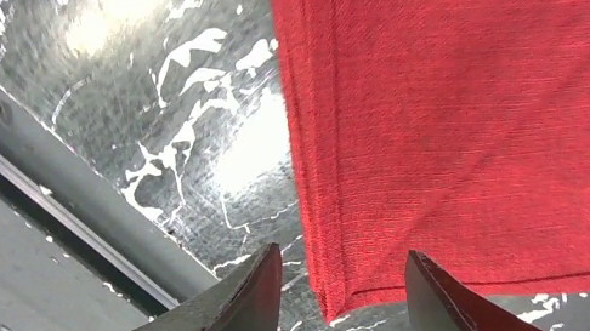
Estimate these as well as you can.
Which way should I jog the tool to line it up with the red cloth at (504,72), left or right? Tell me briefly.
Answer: Should be right.
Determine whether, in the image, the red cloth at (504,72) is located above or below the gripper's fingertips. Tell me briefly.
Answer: In the image, the red cloth at (504,72) is above the gripper's fingertips.
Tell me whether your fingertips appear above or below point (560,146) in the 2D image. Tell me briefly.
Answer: The fingertips appear below point (560,146) in the 2D image.
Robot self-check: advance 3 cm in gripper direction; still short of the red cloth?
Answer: yes
